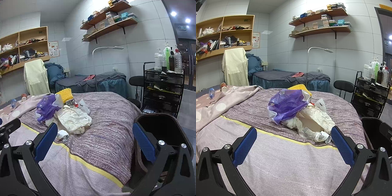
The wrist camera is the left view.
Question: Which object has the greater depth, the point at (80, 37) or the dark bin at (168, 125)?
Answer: the point at (80, 37)

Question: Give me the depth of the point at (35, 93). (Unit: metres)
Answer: 1.409 m

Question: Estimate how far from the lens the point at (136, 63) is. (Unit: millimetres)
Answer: 1150 mm

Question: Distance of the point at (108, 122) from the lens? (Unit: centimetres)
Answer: 29.3 cm

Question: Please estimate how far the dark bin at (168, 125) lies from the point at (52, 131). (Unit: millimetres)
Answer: 466 mm

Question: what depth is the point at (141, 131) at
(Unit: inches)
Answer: 3.4 in

